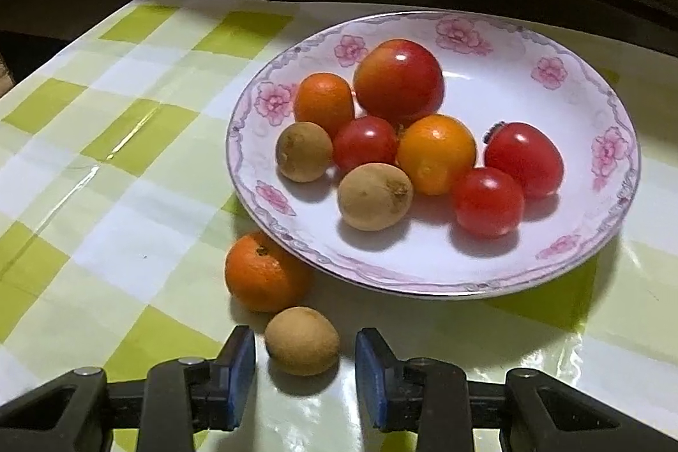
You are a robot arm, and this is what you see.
Q: With respect to the white floral plate at (581,92), what is the relative position of the brown longan at (301,339) along the camera's left/right, up/down and forward/back axes?
A. right by 137mm, down by 104mm and back by 42mm B. left by 137mm, up by 104mm and back by 42mm C. right by 137mm, up by 104mm and back by 42mm D. left by 137mm, down by 104mm and back by 42mm
A: D.
Q: Is the brown longan at (301,339) less wide than 40mm?
A. No B. Yes
A: B.
